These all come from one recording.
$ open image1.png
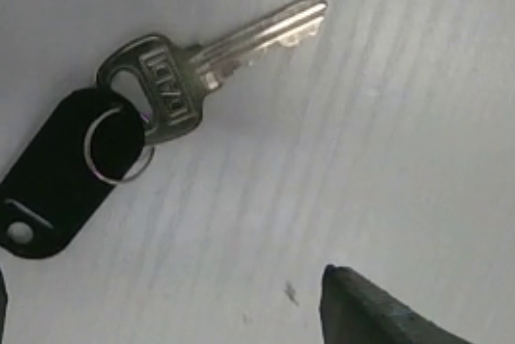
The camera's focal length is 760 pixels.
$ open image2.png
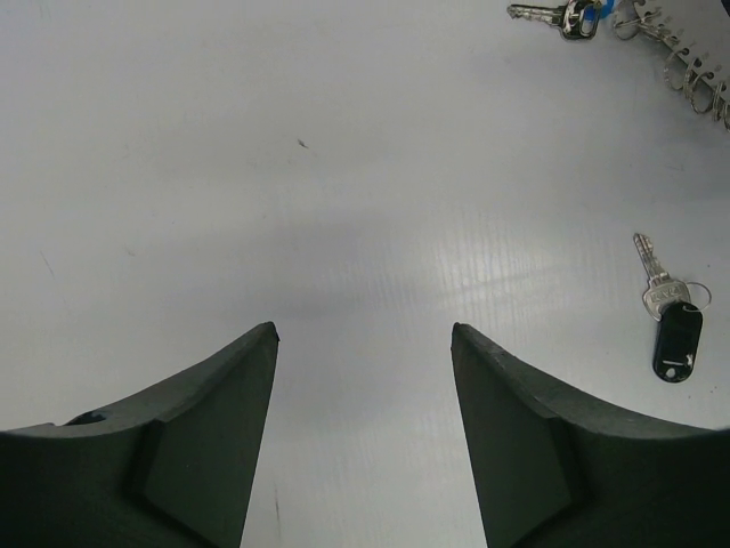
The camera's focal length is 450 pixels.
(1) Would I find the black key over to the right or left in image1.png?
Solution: left
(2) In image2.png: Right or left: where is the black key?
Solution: right
